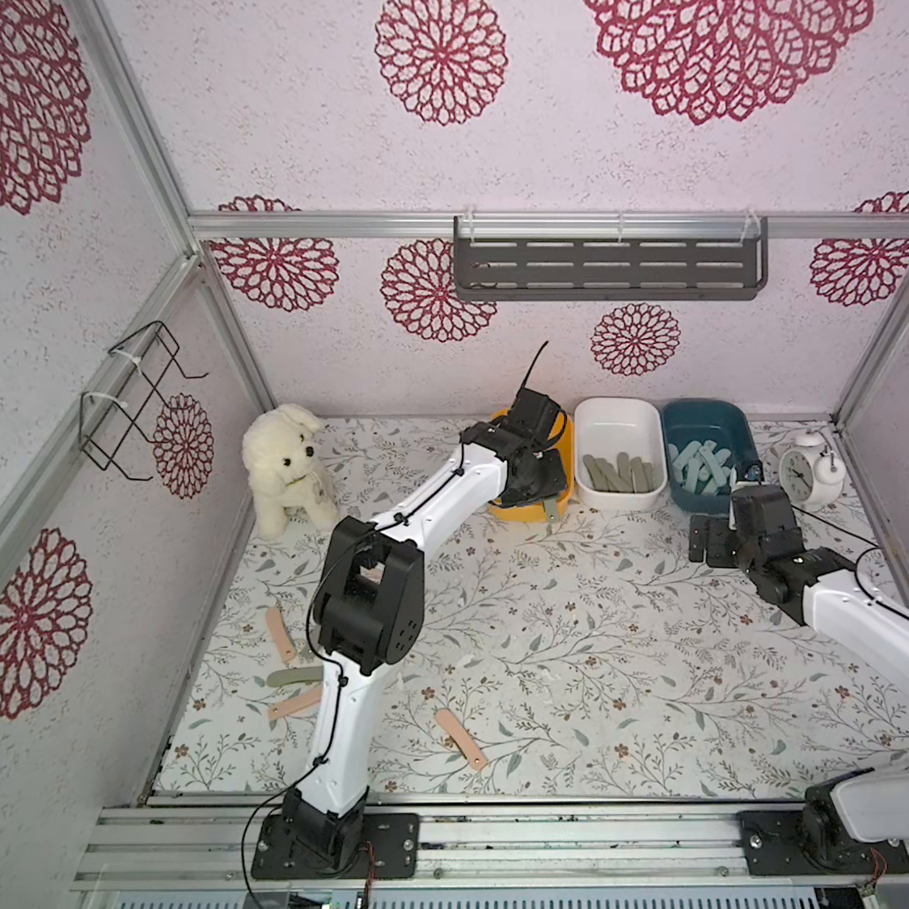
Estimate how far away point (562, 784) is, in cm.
80.4
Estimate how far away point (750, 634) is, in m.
0.94
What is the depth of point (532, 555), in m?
1.04
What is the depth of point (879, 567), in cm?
101.7
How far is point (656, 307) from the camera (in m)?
1.09
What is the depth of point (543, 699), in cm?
87.9
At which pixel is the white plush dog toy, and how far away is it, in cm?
(288, 483), 96.6 cm
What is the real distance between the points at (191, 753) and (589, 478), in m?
0.75
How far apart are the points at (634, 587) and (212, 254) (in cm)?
88.7
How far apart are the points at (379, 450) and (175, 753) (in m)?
0.59
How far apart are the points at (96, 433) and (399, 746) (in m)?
0.56
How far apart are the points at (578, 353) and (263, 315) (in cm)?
58.3
